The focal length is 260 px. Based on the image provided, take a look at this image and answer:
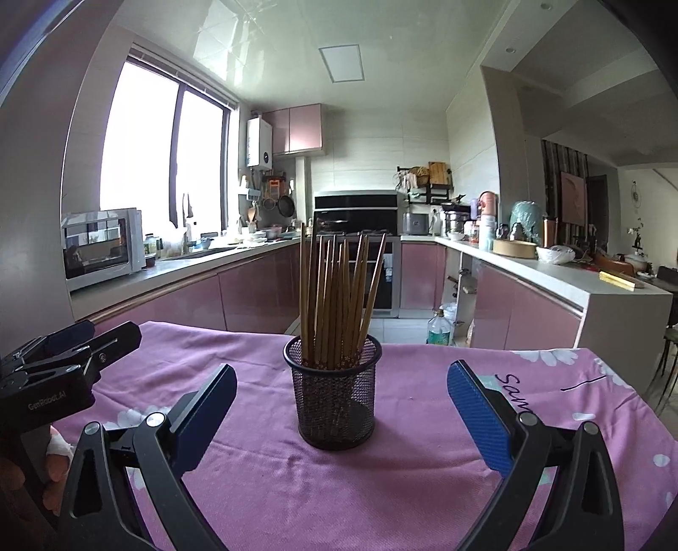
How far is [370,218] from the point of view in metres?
2.605

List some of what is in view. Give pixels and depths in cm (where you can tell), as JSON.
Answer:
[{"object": "black wire-mesh cup", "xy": [334, 399]}, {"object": "pink floral tablecloth", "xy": [382, 487], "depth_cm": 16.9}]

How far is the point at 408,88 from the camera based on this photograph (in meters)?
1.841

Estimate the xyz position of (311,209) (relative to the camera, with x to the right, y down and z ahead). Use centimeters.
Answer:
(-32.0, -92.6, 277.4)

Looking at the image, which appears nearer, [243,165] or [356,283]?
[356,283]

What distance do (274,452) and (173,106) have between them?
2168mm

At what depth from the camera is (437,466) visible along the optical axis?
0.599ft

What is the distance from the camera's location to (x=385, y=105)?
7.435 feet

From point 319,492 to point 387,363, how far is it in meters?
0.219

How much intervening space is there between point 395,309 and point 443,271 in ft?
1.877

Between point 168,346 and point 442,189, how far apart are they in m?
2.812

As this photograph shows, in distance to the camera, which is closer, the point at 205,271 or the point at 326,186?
the point at 205,271

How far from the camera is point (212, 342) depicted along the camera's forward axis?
1.382 ft

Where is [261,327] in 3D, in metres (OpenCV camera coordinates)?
(-0.493, 0.217, 1.569)

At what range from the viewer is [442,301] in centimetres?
205.7

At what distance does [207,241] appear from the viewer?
1.624m

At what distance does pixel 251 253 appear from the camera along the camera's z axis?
1.401 meters

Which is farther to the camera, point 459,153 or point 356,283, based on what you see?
point 459,153
